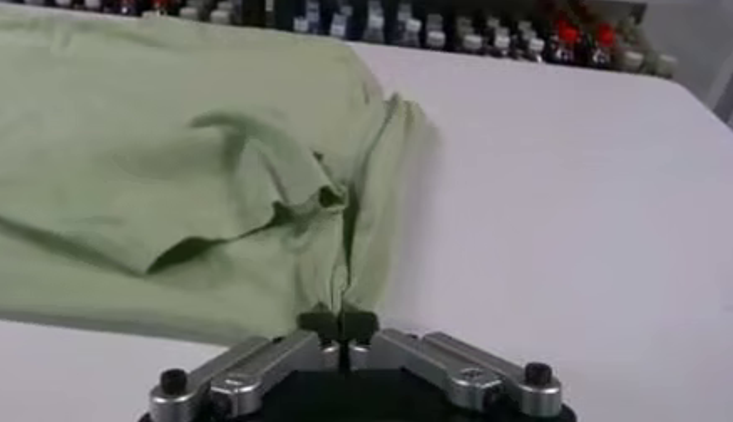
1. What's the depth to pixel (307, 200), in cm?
27.0 cm
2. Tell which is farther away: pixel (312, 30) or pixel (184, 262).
pixel (312, 30)
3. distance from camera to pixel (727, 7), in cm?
113.0 cm
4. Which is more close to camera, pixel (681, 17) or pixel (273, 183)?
pixel (273, 183)
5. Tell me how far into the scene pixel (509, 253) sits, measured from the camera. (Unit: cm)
28.0 cm
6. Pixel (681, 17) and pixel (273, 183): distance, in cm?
140.3 cm
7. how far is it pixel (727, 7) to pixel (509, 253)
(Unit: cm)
114.8 cm
